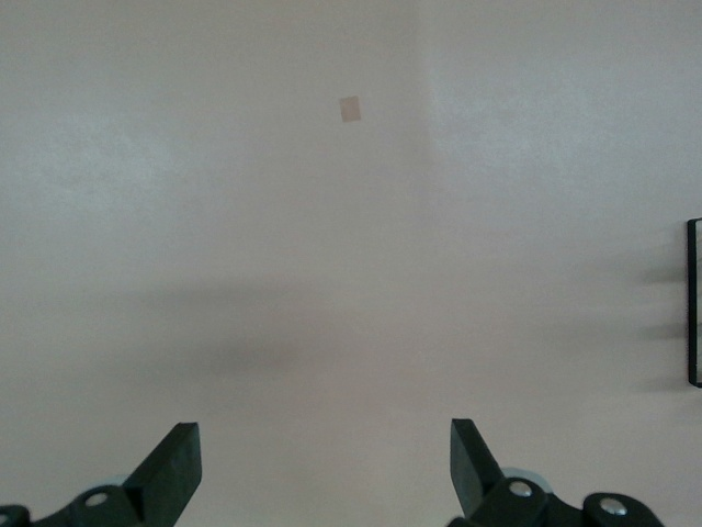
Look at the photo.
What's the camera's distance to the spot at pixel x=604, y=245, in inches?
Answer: about 21.6 inches
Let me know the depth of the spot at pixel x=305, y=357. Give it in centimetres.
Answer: about 58.7 centimetres
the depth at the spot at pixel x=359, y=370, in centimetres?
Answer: about 58.7 centimetres
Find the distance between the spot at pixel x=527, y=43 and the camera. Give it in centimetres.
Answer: about 51.5 centimetres
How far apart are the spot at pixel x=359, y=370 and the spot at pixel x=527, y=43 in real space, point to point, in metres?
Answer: about 0.469 metres
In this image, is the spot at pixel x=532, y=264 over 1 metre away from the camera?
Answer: no
